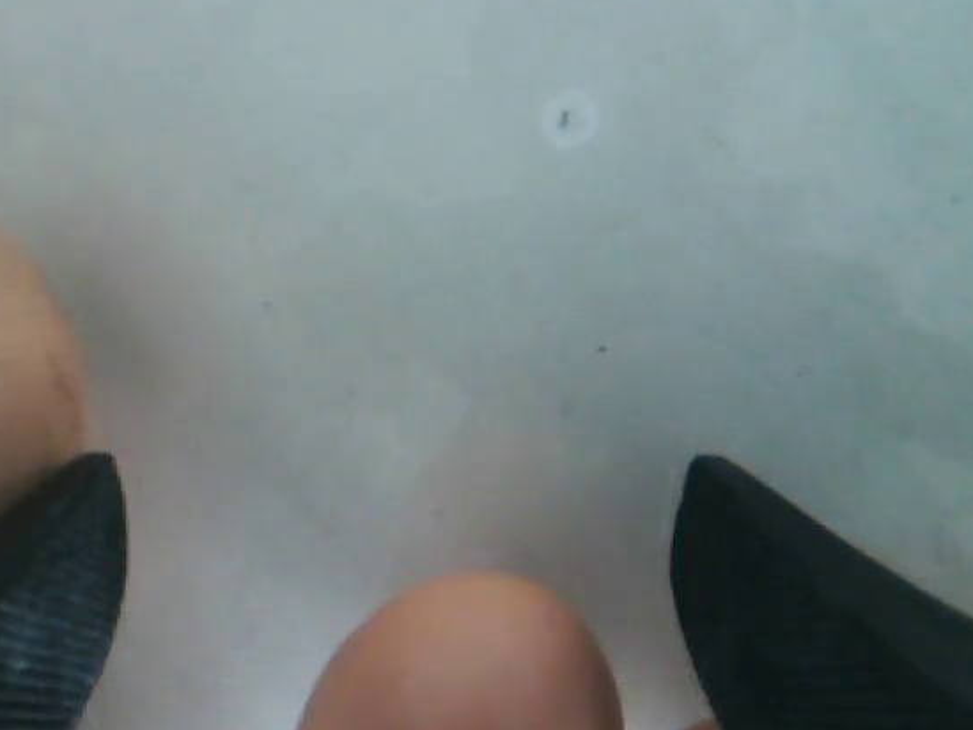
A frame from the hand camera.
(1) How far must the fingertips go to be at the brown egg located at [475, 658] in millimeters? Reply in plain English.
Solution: I'd put it at 23 mm.
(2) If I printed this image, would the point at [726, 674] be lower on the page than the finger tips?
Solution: Yes.
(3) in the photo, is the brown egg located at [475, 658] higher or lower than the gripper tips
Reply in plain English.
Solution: The brown egg located at [475, 658] is lower in the photo.
